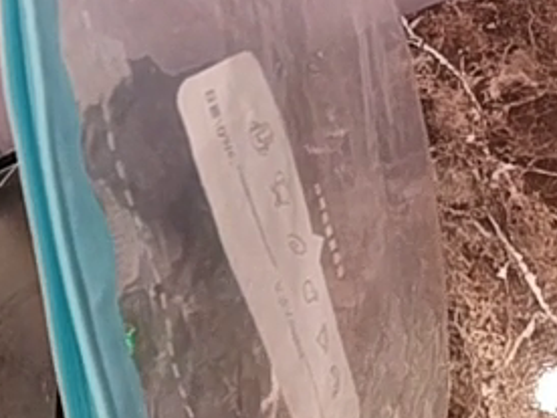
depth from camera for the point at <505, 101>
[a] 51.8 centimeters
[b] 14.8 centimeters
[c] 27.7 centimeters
a
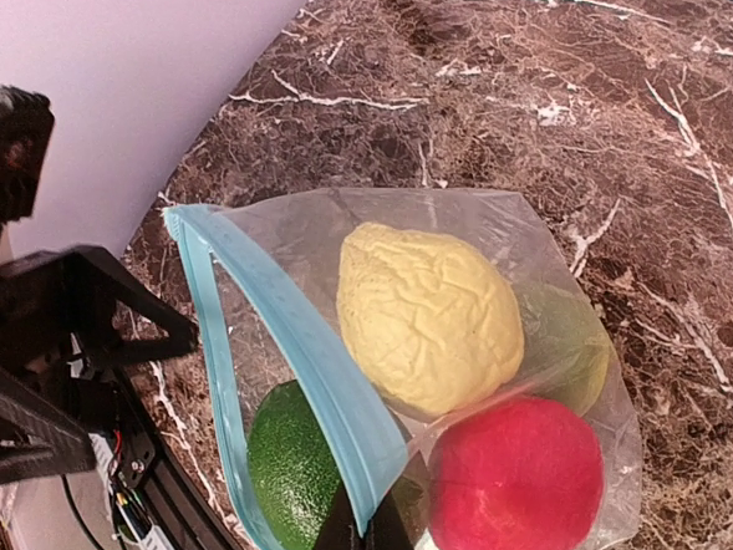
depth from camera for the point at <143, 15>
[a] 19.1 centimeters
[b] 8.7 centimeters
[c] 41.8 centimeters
c
